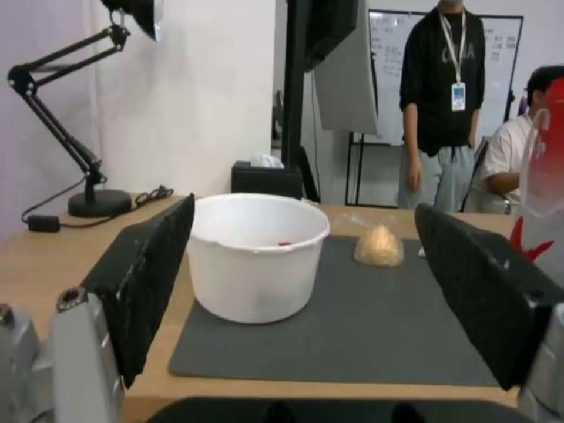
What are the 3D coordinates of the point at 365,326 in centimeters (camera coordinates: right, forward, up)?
(11.8, 39.9, -12.4)

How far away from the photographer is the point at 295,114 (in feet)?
3.368

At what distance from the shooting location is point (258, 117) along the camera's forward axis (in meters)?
0.895

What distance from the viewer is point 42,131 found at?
85.8 cm

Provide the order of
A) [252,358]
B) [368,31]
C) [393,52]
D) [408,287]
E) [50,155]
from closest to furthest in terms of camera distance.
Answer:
1. [252,358]
2. [408,287]
3. [50,155]
4. [368,31]
5. [393,52]

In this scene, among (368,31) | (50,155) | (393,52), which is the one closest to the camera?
(50,155)

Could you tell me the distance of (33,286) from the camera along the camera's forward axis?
44.9 cm

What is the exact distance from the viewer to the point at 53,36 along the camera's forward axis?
816 millimetres

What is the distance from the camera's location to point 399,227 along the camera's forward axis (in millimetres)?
765

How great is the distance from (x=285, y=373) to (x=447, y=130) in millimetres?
1782

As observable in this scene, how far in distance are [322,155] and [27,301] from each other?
2703 mm

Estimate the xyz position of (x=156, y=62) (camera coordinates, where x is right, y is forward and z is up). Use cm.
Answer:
(-38.0, 86.0, 33.6)

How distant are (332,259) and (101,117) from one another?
79.1cm

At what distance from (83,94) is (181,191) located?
34.9cm

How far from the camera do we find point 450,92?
1.677 m

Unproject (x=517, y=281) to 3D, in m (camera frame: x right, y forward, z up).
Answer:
(0.067, 0.080, -0.015)

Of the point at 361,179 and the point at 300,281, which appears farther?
the point at 361,179

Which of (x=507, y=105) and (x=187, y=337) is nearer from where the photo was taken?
(x=187, y=337)

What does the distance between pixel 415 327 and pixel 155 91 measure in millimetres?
848

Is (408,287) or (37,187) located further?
(37,187)

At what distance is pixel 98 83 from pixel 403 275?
93.7cm

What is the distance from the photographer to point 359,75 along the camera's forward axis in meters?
1.779

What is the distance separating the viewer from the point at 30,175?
2.885ft
